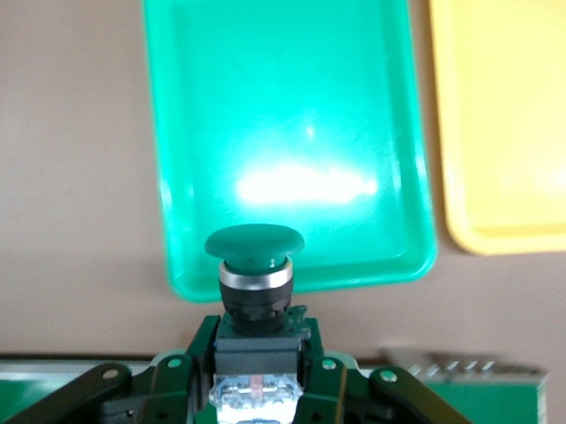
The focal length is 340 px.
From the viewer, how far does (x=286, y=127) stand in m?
0.34

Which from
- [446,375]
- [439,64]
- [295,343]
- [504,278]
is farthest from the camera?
[504,278]

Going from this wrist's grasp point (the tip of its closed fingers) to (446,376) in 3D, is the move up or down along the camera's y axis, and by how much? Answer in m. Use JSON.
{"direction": "down", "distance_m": 0.072}

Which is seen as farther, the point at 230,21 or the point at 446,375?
the point at 230,21

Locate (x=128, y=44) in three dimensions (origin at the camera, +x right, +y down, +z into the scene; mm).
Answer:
(-162, -175, 351)

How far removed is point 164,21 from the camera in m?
0.34

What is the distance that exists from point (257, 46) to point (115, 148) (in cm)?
18.0

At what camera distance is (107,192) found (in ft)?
1.14

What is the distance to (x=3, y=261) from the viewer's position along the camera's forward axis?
34.9cm

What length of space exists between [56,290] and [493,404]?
1.357ft

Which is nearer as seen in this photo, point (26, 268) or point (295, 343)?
point (295, 343)

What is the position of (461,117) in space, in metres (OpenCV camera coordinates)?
(0.176, -0.097, 0.340)

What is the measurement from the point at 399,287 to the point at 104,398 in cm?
29.3

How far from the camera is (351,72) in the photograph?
344mm

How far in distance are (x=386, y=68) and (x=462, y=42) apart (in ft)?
0.27

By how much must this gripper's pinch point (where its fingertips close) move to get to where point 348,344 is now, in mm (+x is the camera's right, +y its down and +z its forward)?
(74, 70, 176)

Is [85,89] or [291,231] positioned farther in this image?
[85,89]

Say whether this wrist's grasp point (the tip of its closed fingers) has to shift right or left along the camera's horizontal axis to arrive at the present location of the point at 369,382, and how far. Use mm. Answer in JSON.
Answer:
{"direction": "right", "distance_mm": 38}

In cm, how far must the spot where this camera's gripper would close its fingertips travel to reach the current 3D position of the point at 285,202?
19.3

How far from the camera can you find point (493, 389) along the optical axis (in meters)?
0.27

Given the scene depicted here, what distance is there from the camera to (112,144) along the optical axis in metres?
0.35

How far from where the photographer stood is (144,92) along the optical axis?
0.35 metres

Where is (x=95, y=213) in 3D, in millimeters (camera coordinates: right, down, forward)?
(-195, 0, 348)

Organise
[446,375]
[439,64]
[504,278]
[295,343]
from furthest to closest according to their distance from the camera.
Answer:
1. [504,278]
2. [439,64]
3. [446,375]
4. [295,343]

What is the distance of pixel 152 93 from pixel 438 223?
305mm

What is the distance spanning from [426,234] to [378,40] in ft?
0.66

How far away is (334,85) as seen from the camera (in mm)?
345
